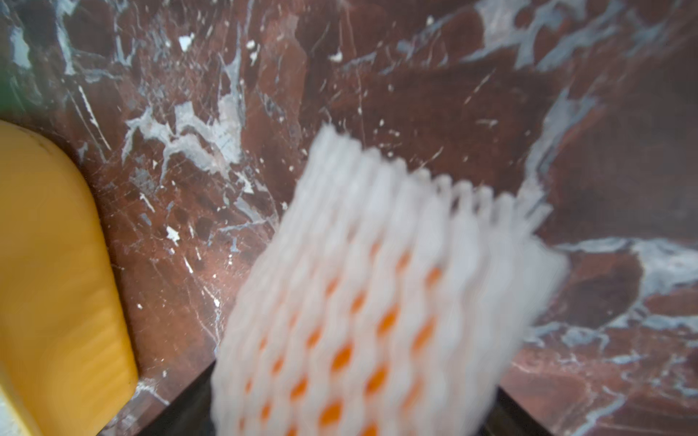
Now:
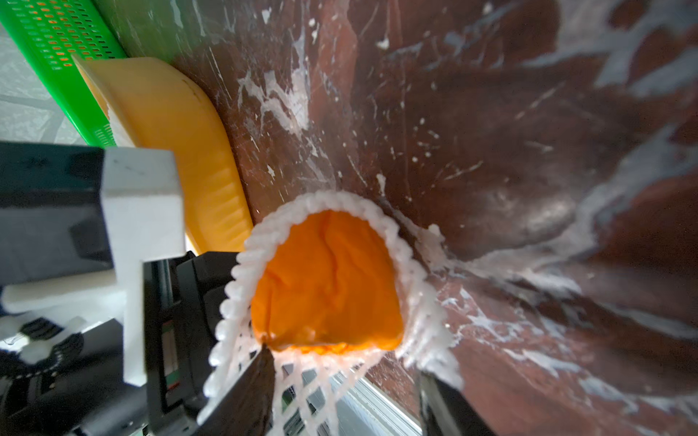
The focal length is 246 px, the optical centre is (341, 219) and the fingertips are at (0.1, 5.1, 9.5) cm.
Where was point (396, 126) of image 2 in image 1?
[354, 134]
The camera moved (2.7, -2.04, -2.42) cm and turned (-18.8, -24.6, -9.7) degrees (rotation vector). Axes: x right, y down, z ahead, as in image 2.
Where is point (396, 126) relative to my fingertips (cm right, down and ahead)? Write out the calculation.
Match in image 1: (354, 134)
Lens distortion: small
With the camera's turn undone = (354, 134) rotated by (18.8, 24.6, 9.7) degrees = (517, 18)
Disparity in x = 517 - 396 = 121 px
Pixels from centre = 517 - 341 = 176 px
Depth = (focal length * move right - pixels from centre * move ahead) / disparity = (246 * 2.7 - 176 * (-2.42)) / 121 = (664.2 - (-425.92)) / 121 = 1090.12 / 121 = 9.0 cm
Right of the camera: about 2.0 cm
Down from the camera: about -3.2 cm
From the fingertips = (right, down, depth) - fingertips = (2.0, -3.2, 9.0) - (0.1, 5.1, 9.5) = (1.9, -8.3, -0.5) cm
If I closed now, would that point be between the fingertips? no
